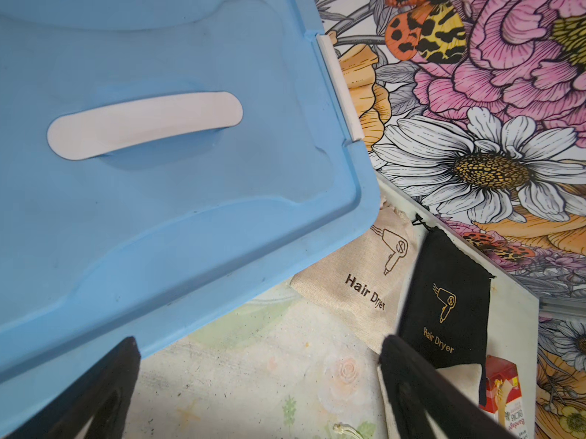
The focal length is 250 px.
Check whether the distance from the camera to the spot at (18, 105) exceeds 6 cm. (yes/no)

yes

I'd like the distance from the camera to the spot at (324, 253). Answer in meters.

0.198 m

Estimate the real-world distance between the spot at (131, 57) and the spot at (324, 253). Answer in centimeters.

18.2 cm

